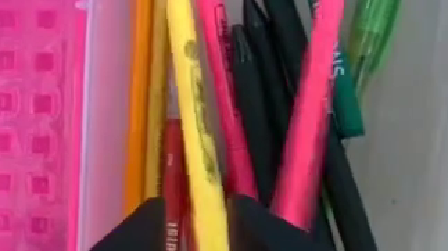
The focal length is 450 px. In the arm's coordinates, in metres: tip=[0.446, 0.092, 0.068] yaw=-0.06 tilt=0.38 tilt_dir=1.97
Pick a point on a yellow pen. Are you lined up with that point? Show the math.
Yellow pen: at (203, 169)
Where the gripper would land: (203, 212)
Gap right in the image ≈ -0.001 m
Gap up in the image ≈ 0.011 m
Image right, in the arm's axes = (cos(yaw), sin(yaw)) = (cos(-0.06), sin(-0.06)) = (0.998, -0.060)
Image up, in the arm's axes = (-sin(yaw), cos(yaw)) = (0.060, 0.998)
Move = gap right * image right + gap up * image up = -0.001 * (0.998, -0.060) + 0.011 * (0.060, 0.998) = (0.000, 0.011) m
Target = tip + move = (0.446, 0.092) + (0.000, 0.011) = (0.446, 0.103) m
Distance to move = sqrt(0.000^2 + 0.011^2) = 0.011 m
Lined up (within 0.02 m)? 0.011 < 0.02, so yes
